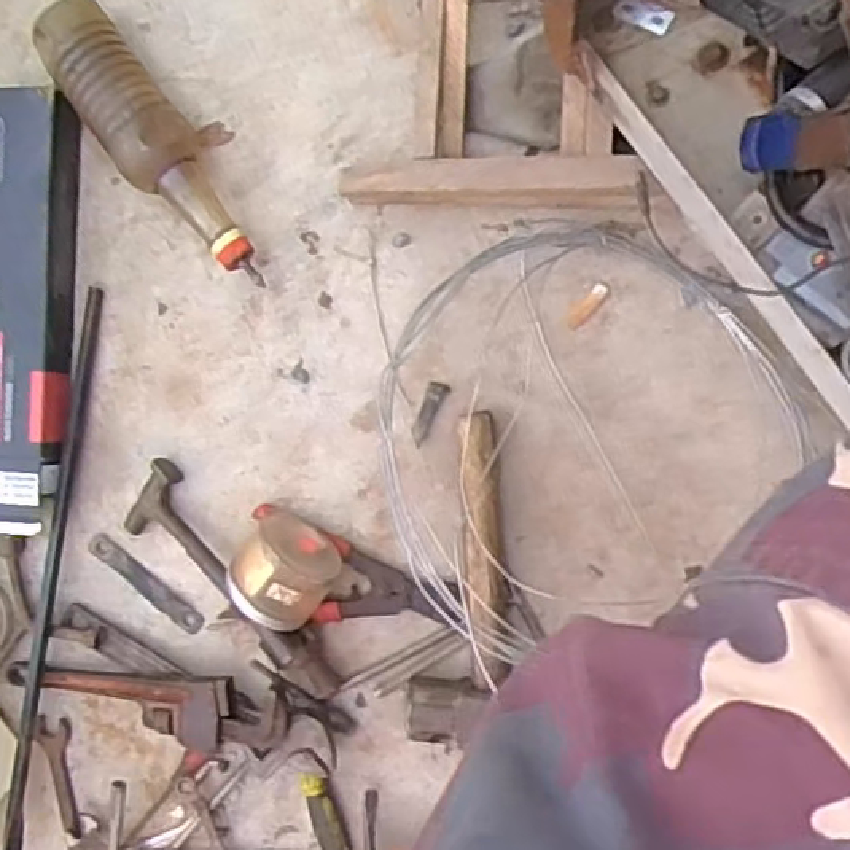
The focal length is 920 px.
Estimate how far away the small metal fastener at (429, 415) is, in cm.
81.5
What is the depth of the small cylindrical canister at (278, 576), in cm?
79.6
